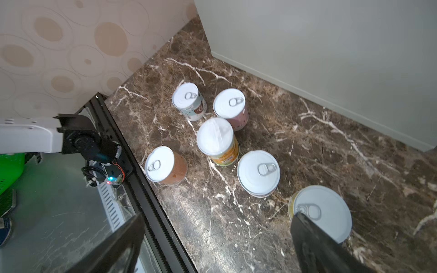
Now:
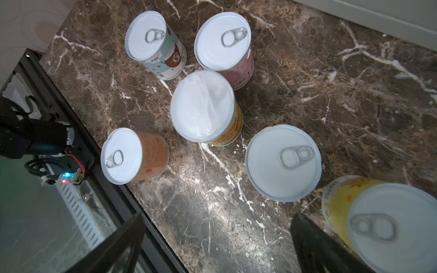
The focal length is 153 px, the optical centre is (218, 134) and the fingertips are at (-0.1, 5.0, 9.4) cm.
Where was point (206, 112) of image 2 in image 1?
[217, 139]
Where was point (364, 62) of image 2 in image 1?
[313, 121]
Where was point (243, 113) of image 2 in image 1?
[240, 145]
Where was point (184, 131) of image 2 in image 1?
[203, 148]
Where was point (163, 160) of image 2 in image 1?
[184, 171]
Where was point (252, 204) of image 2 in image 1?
[242, 207]
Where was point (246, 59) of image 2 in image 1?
[242, 113]
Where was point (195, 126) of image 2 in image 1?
[209, 146]
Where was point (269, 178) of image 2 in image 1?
[250, 181]
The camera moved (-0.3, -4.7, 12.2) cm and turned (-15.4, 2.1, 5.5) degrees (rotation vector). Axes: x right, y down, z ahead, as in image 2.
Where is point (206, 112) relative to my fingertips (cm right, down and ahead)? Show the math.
In image 1: (217, 139)
Lens distortion: small, but non-square pixels can throw off triangulation
Depth by eye ~ 16.3 cm
Right of the camera = (x - centre x) * depth / focal length = (206 - 218) * 16.3 / 153 = -1.3 cm
Down from the camera = (y - centre y) * depth / focal length = (112 - 134) * 16.3 / 153 = -2.3 cm
Offset = (right, down, depth) - fingertips = (-1.3, -2.3, 16.3) - (-0.1, 5.0, 9.4) = (-1.2, -7.3, 6.9) cm
Would the fingertips close on that exact spot? no
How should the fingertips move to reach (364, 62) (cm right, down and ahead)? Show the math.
In image 1: (313, 121)
Lens distortion: small
With the camera's turn undone = (313, 121) rotated by (15.4, -2.1, -5.5) degrees = (308, 69)
Shift in x = 308 - 364 = -56 px
Pixels from centre = 308 - 218 = 90 px
Depth = (focal length * move right - pixels from centre * move ahead) / shift = (153 * (-0.3) - 90 * 12.2) / (-56) = (-45.9 - 1098) / (-56) = -1143.9 / (-56) = 20.4 cm
Right of the camera ~ 19.5 cm
Down from the camera ~ -9.1 cm
Offset = (right, down, depth) - fingertips = (19.5, -9.1, 20.4) - (-0.1, 5.0, 9.4) = (19.6, -14.1, 11.0) cm
Would the fingertips close on that exact spot? no
